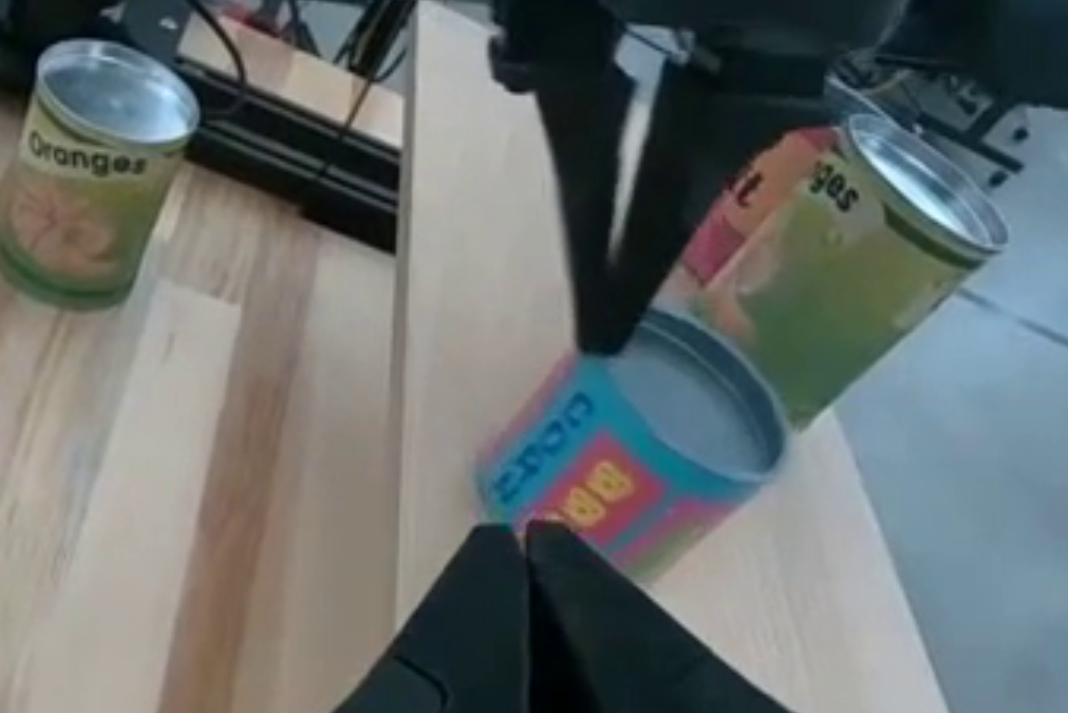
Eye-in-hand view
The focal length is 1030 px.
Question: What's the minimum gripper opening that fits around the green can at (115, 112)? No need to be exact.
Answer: Something like 64 millimeters.

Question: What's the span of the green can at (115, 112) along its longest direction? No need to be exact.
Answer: It's about 117 millimeters long.

